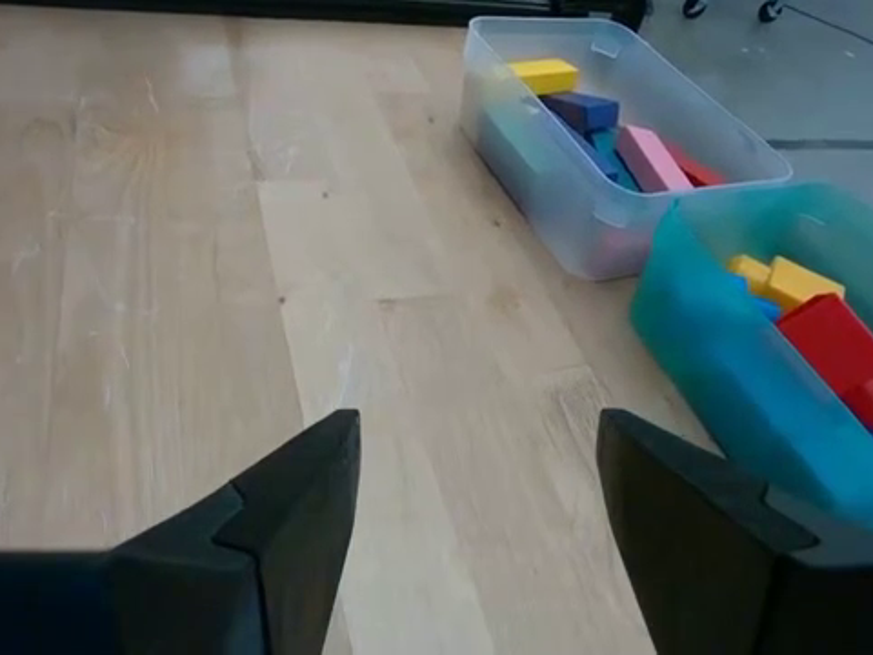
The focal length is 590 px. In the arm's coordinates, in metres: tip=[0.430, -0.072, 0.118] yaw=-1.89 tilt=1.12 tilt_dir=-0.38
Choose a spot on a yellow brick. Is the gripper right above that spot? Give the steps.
Yellow brick: at (548, 75)
Going straight down, the gripper lands at: (409, 633)
Offset right in the image ≈ 0.079 m
Offset up in the image ≈ 0.329 m
Image right, in the arm's axes = (cos(yaw), sin(yaw)) = (cos(-1.89), sin(-1.89)) = (-0.314, -0.949)
Image up, in the arm's axes = (-sin(yaw), cos(yaw)) = (0.949, -0.314)
Move = offset right × image right + offset up × image up = 0.079 × (-0.314, -0.949) + 0.329 × (0.949, -0.314) = (0.287, -0.178) m
New position = tip + move = (0.430, -0.072) + (0.287, -0.178) = (0.717, -0.250) m
Length of the move = √(0.287² + (-0.178)²) = 0.338 m
Lined up (within 0.02 m)? 0.338 ≥ 0.02, so no
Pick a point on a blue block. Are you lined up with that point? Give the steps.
Blue block: at (588, 111)
Going straight down, the gripper lands at: (409, 633)
Offset right in the image ≈ 0.098 m
Offset up in the image ≈ 0.286 m
Image right, in the arm's axes = (cos(yaw), sin(yaw)) = (cos(-1.89), sin(-1.89)) = (-0.314, -0.949)
Image up, in the arm's axes = (-sin(yaw), cos(yaw)) = (0.949, -0.314)
Move = offset right × image right + offset up × image up = 0.098 × (-0.314, -0.949) + 0.286 × (0.949, -0.314) = (0.241, -0.183) m
New position = tip + move = (0.430, -0.072) + (0.241, -0.183) = (0.671, -0.255) m
Length of the move = √(0.241² + (-0.183)²) = 0.303 m
Lined up (within 0.02 m)? 0.303 ≥ 0.02, so no
